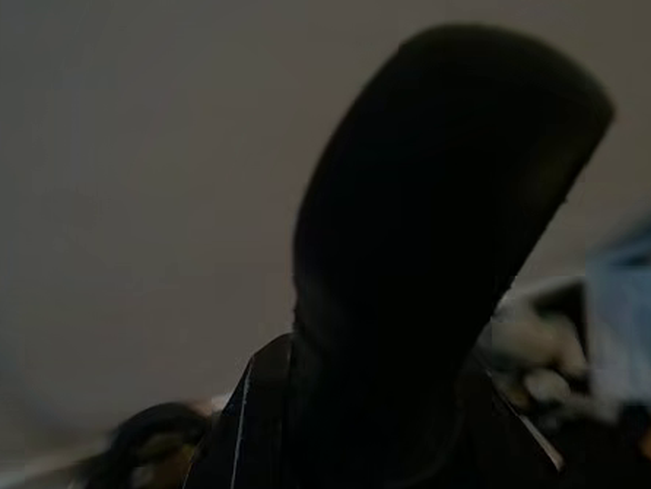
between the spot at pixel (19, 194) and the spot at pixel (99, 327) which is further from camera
the spot at pixel (99, 327)
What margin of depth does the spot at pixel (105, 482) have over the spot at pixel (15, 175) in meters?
0.325 m
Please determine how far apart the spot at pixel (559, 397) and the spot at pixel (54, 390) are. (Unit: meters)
0.564 m
